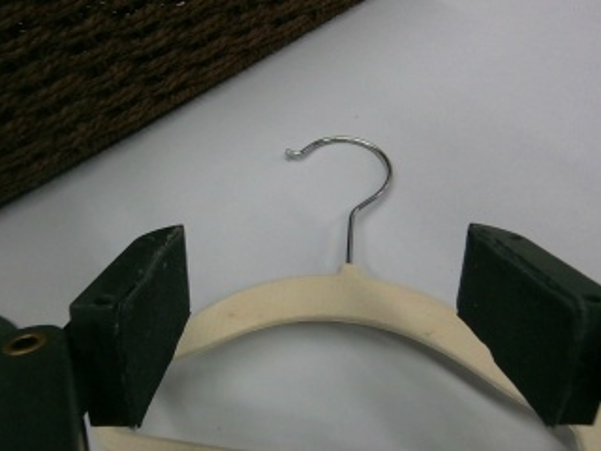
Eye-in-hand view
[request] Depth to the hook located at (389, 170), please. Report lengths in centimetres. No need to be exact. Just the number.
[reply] 19
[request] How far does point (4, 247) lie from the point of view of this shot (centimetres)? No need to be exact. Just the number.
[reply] 19
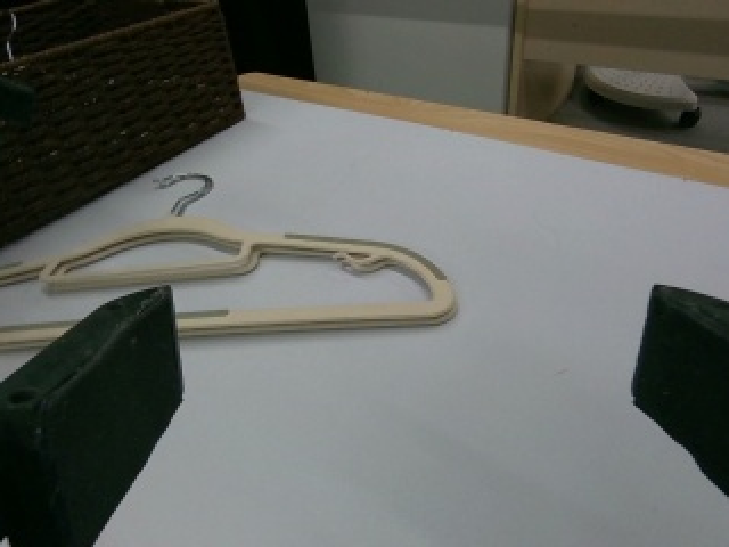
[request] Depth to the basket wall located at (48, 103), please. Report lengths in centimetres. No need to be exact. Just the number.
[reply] 39
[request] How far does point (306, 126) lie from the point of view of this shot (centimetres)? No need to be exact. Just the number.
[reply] 52
